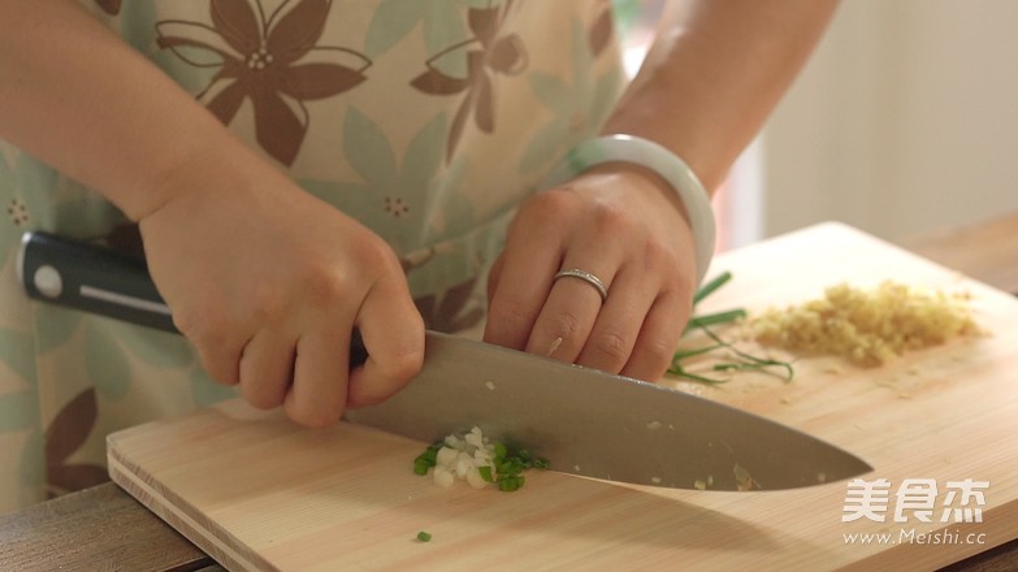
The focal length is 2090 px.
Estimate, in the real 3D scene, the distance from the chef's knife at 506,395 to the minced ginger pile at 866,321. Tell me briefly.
roughly 183 mm
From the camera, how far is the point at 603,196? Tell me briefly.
Somewhere near 834 mm.
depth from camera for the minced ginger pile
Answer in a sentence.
It's about 880 mm away.
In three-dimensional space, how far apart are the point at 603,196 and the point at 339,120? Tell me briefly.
roughly 113 mm
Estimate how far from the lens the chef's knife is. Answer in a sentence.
I'd say 781 mm.
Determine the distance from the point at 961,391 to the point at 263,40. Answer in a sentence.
My estimate is 310 mm.
